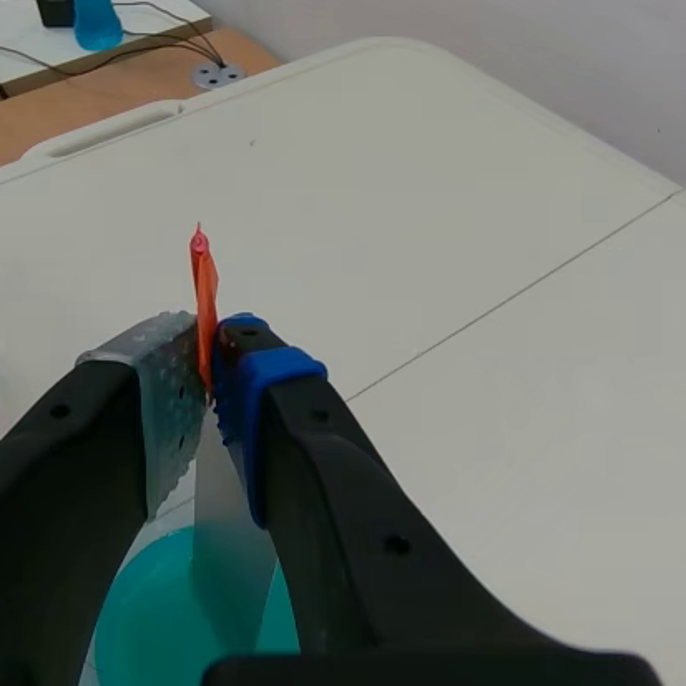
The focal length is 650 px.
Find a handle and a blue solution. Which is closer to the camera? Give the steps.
Handle: at (142, 117), depth: about 47.5 cm
Blue solution: at (98, 29), depth: about 90.7 cm
Depths: 47.5 < 90.7
Closer: handle
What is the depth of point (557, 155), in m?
0.441
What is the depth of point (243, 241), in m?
0.386
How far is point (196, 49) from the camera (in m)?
0.937
